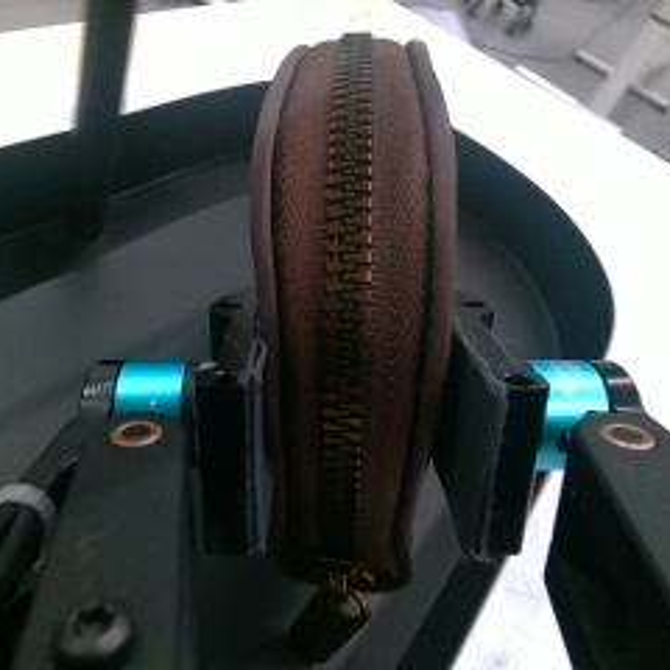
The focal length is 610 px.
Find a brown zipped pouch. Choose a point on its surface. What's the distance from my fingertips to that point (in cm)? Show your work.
Where the fingertips would meet: at (345, 374), depth ≈ 11.4 cm
Brown zipped pouch: at (353, 252), depth ≈ 8.0 cm
Ahead = object depth - fingertip depth = 8.0 - 11.4 = -3.4 cm
Right of the fingertips ≈ -0.2 cm
Down from the fingertips ≈ -1.8 cm
Straight-line distance = √(ahead² + right² + down²) = √((-3.4)² + (-0.2)² + (-1.8)²) = 3.9 cm
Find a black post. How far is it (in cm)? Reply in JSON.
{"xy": [99, 113], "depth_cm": 15.7}
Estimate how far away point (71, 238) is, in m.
0.183
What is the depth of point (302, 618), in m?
0.105
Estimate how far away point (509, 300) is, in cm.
23.0
